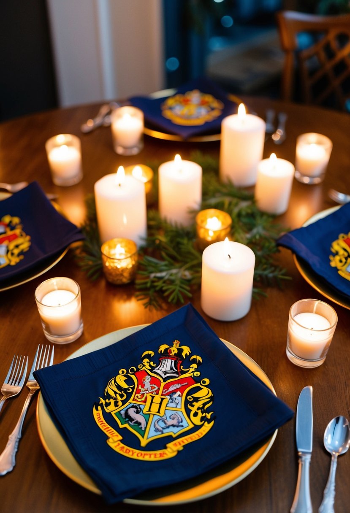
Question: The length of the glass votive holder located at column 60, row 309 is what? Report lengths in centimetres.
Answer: 7.9 centimeters

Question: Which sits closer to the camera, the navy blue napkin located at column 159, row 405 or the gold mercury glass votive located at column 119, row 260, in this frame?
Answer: the navy blue napkin

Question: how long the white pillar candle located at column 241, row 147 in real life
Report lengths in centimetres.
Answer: 12.7 centimeters

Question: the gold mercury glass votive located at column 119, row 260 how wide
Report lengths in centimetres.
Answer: 4.5 centimeters

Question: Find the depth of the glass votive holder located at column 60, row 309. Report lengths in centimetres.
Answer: 87.7 centimeters

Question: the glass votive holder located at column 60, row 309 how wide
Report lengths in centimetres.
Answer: 5.1 centimeters

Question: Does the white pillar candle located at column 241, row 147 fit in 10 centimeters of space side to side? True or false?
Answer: true

